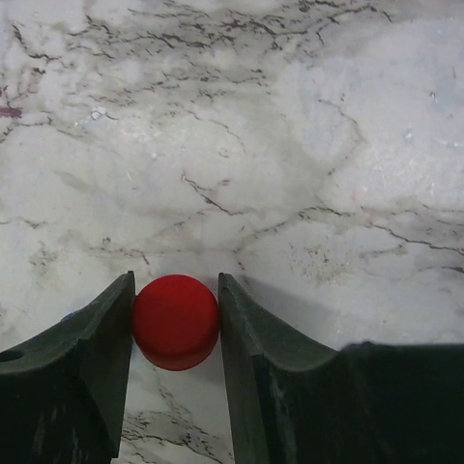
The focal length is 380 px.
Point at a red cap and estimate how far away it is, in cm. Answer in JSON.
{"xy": [175, 318], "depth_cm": 12.1}
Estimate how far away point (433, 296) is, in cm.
13.6
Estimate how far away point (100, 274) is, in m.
0.174
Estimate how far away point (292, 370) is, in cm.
4.2
